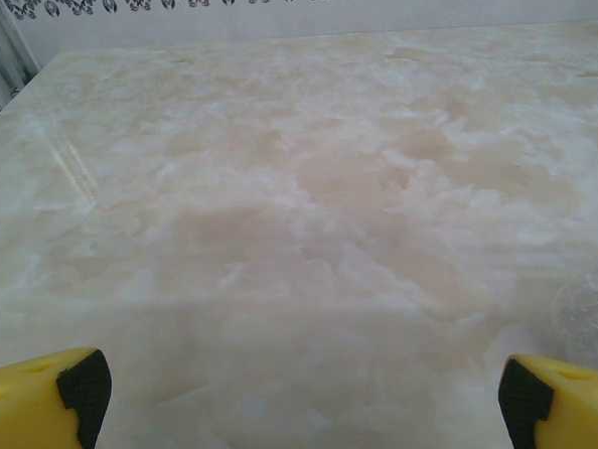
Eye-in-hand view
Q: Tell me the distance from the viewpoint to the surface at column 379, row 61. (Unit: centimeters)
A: 36.3 centimeters.
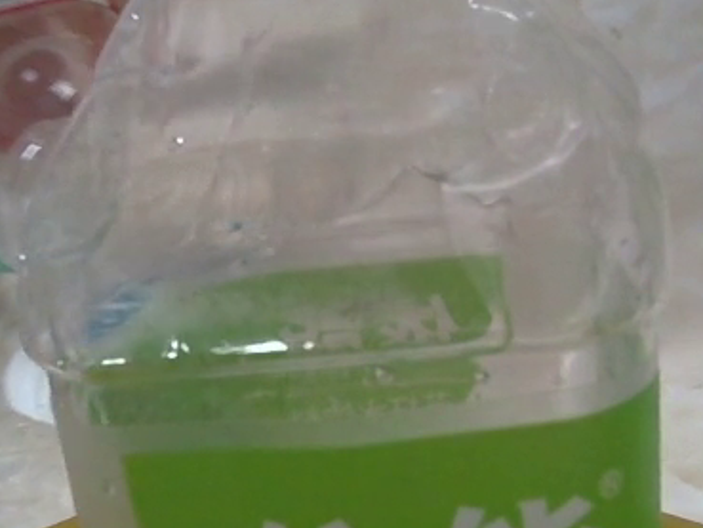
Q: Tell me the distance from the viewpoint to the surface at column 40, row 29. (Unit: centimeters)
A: 24.5 centimeters.
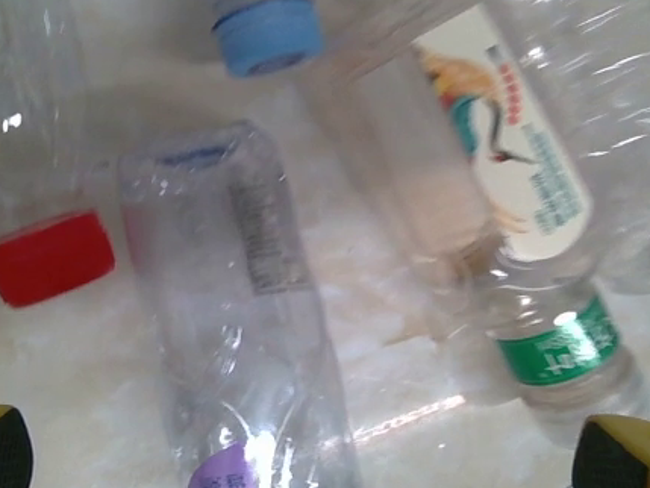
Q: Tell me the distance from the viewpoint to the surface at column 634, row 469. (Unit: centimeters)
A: 8.2 centimeters.
